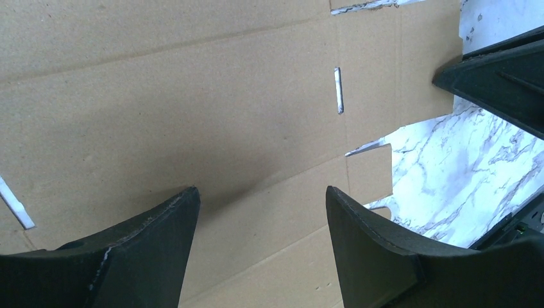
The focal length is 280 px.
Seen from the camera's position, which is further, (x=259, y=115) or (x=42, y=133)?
(x=259, y=115)

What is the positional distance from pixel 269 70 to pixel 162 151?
71mm

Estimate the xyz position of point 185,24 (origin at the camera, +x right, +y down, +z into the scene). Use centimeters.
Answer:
(-4.1, -6.1, 12.7)

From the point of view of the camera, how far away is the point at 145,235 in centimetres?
8.5

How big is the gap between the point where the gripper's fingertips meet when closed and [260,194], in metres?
0.026

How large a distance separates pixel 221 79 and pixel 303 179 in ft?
0.279

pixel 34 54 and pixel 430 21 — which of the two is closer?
pixel 34 54

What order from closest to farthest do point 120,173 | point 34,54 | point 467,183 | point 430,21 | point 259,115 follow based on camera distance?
point 34,54 < point 120,173 < point 259,115 < point 430,21 < point 467,183

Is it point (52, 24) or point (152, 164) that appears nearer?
point (52, 24)

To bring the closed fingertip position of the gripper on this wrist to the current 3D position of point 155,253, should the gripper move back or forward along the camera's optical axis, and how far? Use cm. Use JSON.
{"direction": "back", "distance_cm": 5.6}

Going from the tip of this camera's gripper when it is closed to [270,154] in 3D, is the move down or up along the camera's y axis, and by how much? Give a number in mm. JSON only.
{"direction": "up", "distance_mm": 20}

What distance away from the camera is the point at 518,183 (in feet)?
1.202

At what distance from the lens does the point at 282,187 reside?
0.181 meters

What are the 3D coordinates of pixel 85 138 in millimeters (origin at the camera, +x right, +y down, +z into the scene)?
(-83, -8, 121)

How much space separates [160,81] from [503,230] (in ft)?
1.534

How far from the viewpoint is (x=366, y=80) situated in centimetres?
18.7

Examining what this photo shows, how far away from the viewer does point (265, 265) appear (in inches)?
7.66

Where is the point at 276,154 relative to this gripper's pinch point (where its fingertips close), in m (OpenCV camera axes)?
(0.009, -0.021, 0.022)

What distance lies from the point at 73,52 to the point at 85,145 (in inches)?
1.54

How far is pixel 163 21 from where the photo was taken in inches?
4.82

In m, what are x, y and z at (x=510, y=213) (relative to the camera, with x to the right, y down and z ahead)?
(0.331, 0.079, 0.385)

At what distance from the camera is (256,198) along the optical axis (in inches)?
6.86

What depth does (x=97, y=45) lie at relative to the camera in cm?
11.4

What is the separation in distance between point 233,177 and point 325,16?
0.107 metres

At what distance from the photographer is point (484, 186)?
1.051 feet

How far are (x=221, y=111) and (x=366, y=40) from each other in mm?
106

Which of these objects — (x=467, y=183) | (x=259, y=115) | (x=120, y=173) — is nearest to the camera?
(x=120, y=173)
